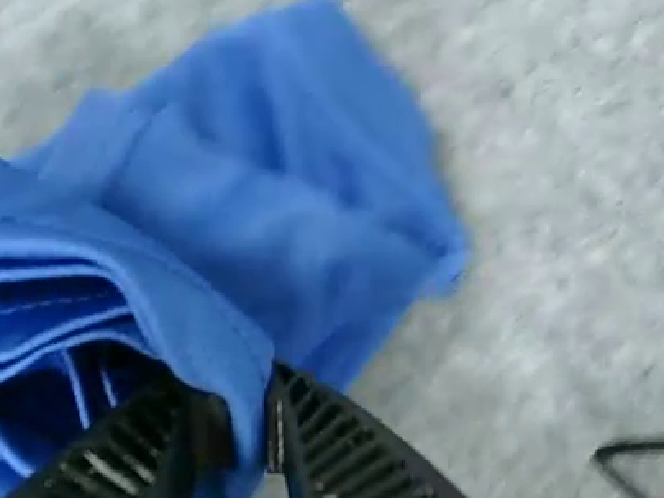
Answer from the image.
Q1. Nearer to camera: pixel <550, 359>, or the blue shirt at <243, 215>?
A1. blue shirt at <243, 215>

Q2. Am I right that pixel <605, 315> is closer to the camera than pixel <89, 154>, or not? True or false?
A2. False

Q3. Out of pixel <440, 228> and pixel <54, 297>, which is closer in?
A3. pixel <54, 297>

Q4. So how far away from us is pixel <304, 169> in this picture (m)?
A4. 0.200

